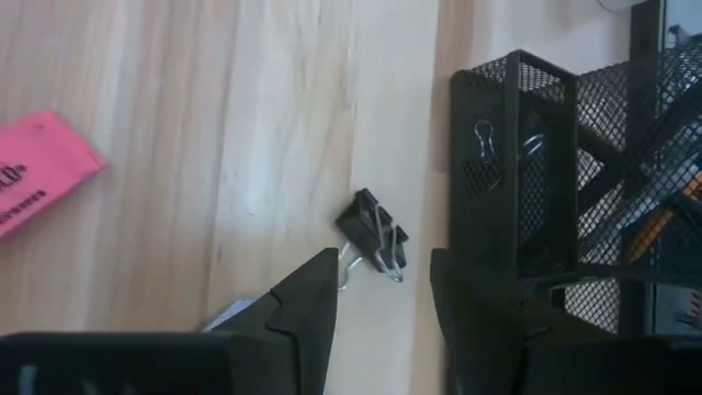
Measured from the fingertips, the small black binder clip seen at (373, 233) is 0.036 metres away.
